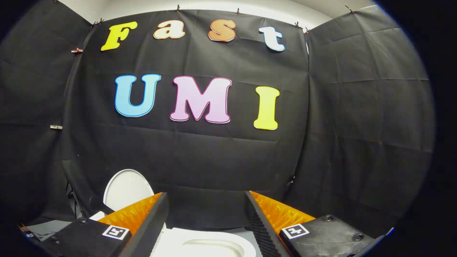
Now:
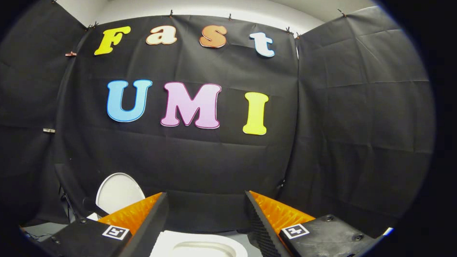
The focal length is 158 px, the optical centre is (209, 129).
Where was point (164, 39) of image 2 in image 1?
[172, 33]
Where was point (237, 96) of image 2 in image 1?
[248, 90]
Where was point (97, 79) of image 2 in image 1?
[104, 75]
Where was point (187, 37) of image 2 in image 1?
[196, 32]
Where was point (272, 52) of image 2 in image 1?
[282, 47]
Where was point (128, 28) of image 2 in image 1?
[134, 24]
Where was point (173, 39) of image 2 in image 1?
[181, 33]
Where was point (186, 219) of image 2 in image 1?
[195, 215]
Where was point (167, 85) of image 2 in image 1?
[176, 79]
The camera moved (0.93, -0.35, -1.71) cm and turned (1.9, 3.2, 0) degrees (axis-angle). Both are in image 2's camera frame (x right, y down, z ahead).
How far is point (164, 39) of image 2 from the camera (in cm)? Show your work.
Same point in image 1: (172, 33)
Lens distortion: too large to triangulate
Depth ≈ 93.9 cm
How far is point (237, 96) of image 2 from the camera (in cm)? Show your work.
Same point in image 1: (248, 90)
Lens distortion: too large to triangulate
Depth ≈ 96.0 cm
